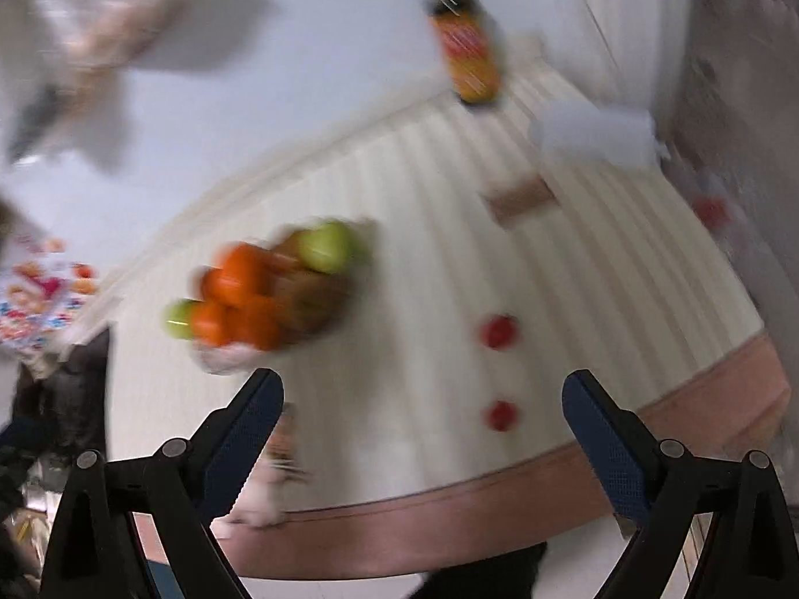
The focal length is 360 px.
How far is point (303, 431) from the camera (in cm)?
33.7
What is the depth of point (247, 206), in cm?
54.0
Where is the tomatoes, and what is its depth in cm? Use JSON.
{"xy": [499, 332], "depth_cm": 30.9}
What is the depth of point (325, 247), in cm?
34.8
